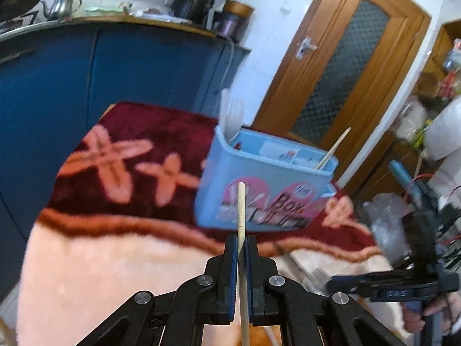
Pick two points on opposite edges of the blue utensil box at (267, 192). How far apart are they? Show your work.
True size ≈ 12.8 cm
Endpoints: (260, 231), (277, 137)
Size in the image = √((277 − 260)² + (231 − 137)²) = 96 px
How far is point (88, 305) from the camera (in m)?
0.117
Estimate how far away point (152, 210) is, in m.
0.229
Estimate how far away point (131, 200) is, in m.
0.223
